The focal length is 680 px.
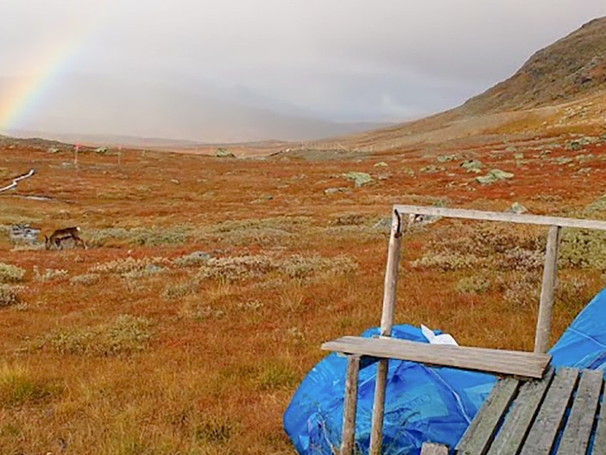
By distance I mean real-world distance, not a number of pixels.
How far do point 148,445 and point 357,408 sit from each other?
205 cm

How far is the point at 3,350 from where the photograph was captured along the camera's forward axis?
11.1 meters

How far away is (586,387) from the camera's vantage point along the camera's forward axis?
15.6ft

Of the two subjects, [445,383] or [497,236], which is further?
[497,236]

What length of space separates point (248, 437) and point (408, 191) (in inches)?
1696

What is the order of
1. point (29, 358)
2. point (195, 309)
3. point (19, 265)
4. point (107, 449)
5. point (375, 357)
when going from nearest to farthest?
point (375, 357)
point (107, 449)
point (29, 358)
point (195, 309)
point (19, 265)

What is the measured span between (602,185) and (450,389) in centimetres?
3755

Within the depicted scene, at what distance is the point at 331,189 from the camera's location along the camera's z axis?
56.0 meters

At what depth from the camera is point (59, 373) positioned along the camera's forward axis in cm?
940

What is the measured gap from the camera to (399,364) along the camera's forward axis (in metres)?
6.52

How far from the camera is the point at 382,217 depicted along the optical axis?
33.1 meters

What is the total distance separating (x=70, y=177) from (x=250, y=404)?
7048 centimetres

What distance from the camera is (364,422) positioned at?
6.16 meters

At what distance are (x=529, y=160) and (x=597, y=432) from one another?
206 feet

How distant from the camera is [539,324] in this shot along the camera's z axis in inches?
236

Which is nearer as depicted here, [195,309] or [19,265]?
[195,309]

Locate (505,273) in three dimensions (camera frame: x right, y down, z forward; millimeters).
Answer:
(4170, 951, 14500)

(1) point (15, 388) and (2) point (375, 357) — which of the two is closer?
(2) point (375, 357)

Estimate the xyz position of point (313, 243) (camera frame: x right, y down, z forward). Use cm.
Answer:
(35, 57, 2359)

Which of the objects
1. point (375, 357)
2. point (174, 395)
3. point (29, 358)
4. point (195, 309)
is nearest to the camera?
point (375, 357)

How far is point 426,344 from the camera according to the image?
555 centimetres

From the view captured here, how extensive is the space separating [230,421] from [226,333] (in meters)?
4.46

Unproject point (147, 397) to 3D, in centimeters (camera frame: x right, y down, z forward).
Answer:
(-189, 206, 807)
